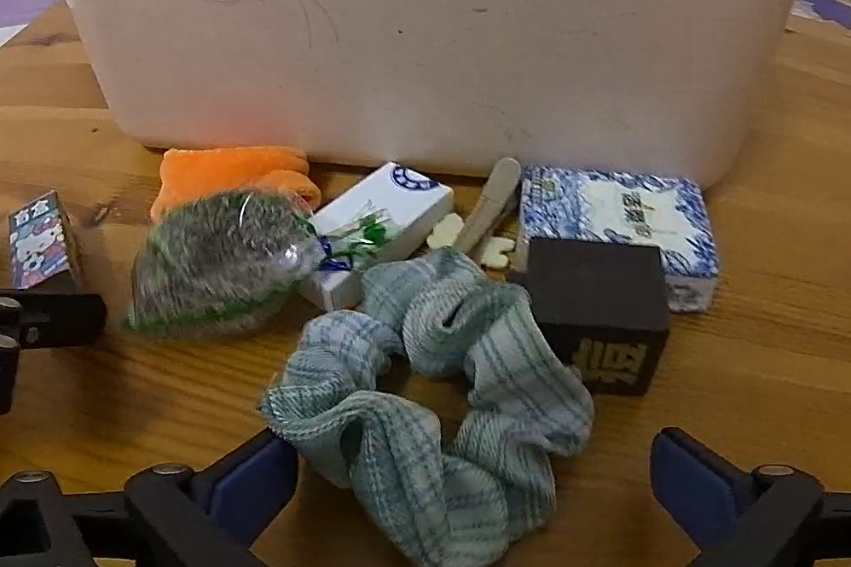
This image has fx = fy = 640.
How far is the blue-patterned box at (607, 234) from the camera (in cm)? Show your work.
Real size ≈ 6.1 cm
Edges: (522, 223), (716, 250)
Size in pixels = √((716 - 522)² + (250 - 223)²) = 196 px
Depth = focal length × real size / size in pixels = 640 × 6.1 / 196 = 19.9 cm
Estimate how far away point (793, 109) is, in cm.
29.0
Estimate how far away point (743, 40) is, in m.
0.172
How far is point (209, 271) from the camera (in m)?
0.175
